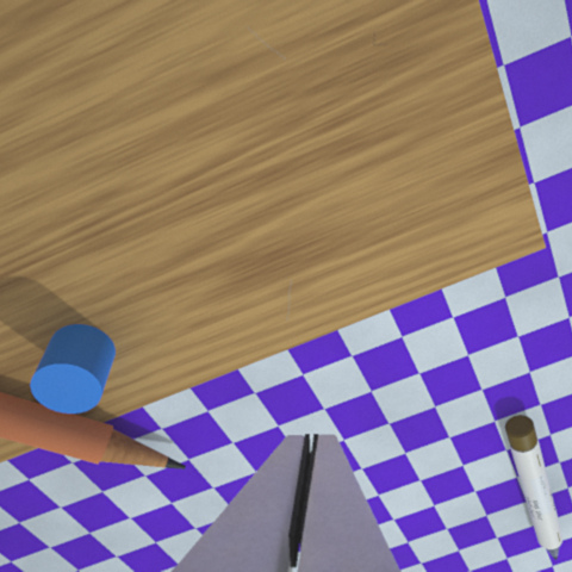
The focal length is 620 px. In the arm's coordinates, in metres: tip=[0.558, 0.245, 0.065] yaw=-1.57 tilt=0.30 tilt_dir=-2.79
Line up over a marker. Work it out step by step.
Marker: pixel (63, 433)
Going straight down, the gripper lands at: (295, 162)
Gap right in the image: about -0.107 m
Gap up in the image: about -0.111 m
Image right, in the arm's axes = (cos(yaw), sin(yaw)) = (cos(-1.57), sin(-1.57)) = (0.001, -1.000)
Image up, in the arm's axes = (-sin(yaw), cos(yaw)) = (1.000, 0.001)
Move = gap right * image right + gap up * image up = -0.107 * (0.001, -1.000) + (-0.111) * (1.000, 0.001) = (-0.111, 0.107) m
Target = tip + move = (0.558, 0.245) + (-0.111, 0.107) = (0.447, 0.352) m
Distance to move = sqrt((-0.111)^2 + 0.107^2) = 0.154 m
Lined up to begin with (within 0.02 m)? 0.154 >= 0.02, so no
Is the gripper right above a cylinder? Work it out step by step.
Cylinder: pixel (74, 368)
Going straight down, the gripper lands at: (295, 162)
Gap right in the image: about -0.089 m
Gap up in the image: about -0.068 m
Image right, in the arm's axes = (cos(yaw), sin(yaw)) = (cos(-1.57), sin(-1.57)) = (0.001, -1.000)
Image up, in the arm's axes = (-sin(yaw), cos(yaw)) = (1.000, 0.001)
Move = gap right * image right + gap up * image up = -0.089 * (0.001, -1.000) + (-0.068) * (1.000, 0.001) = (-0.068, 0.089) m
Target = tip + move = (0.558, 0.245) + (-0.068, 0.089) = (0.490, 0.334) m
Distance to move = sqrt((-0.068)^2 + 0.089^2) = 0.112 m
Lined up (within 0.02 m)? 0.112 >= 0.02, so no
